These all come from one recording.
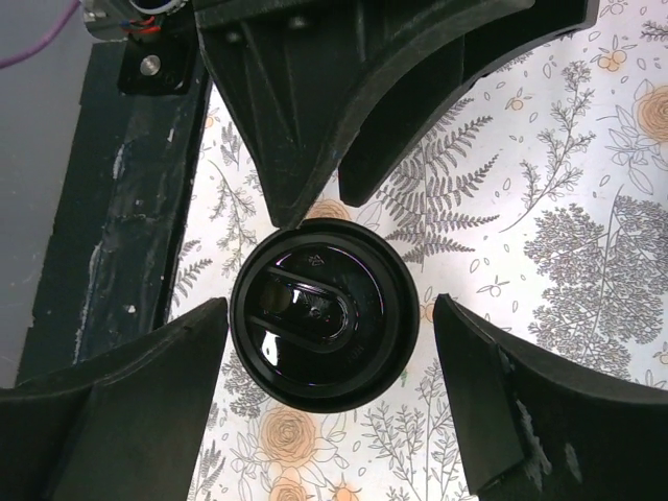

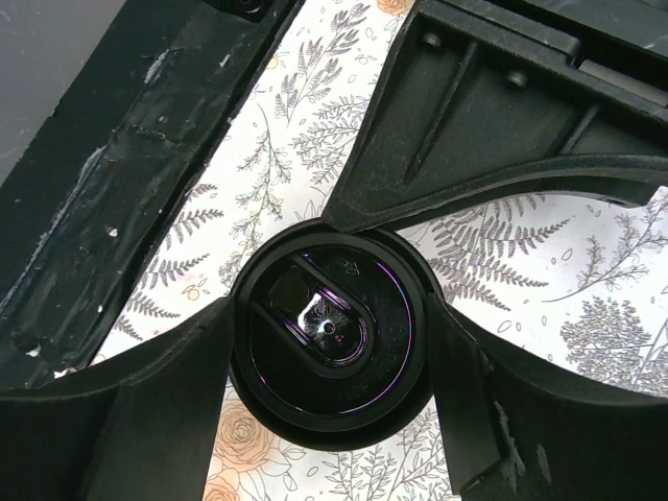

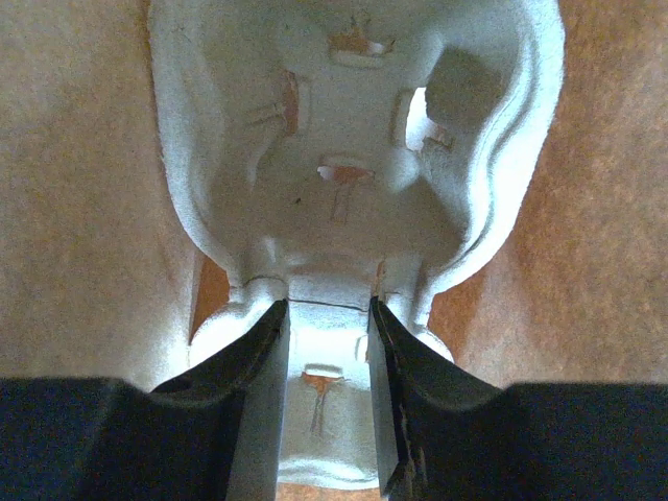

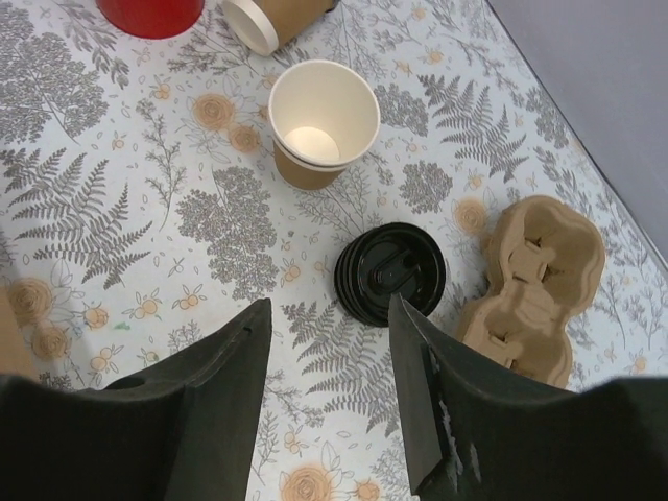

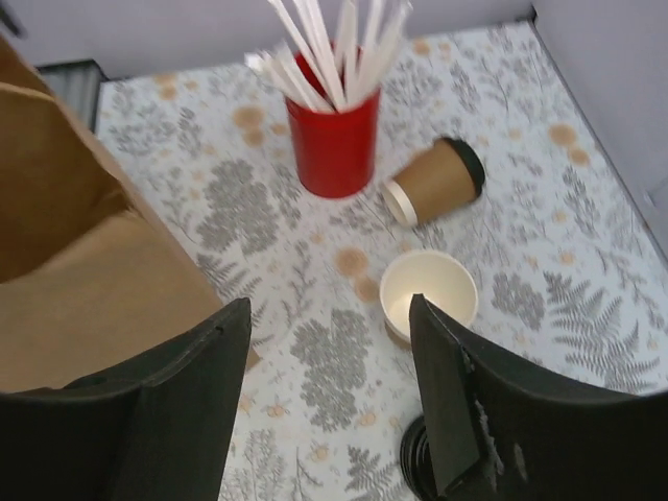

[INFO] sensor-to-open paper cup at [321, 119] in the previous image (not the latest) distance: 0.384 metres
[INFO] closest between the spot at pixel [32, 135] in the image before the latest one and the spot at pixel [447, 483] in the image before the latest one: the spot at pixel [447, 483] in the image before the latest one
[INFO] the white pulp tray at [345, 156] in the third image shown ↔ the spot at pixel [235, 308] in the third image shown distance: 0.066 metres
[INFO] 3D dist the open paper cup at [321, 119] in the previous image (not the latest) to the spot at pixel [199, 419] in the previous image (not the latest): 0.351 metres
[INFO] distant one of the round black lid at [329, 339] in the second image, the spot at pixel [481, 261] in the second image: the spot at pixel [481, 261] in the second image
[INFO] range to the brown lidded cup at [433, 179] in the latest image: 0.461 metres
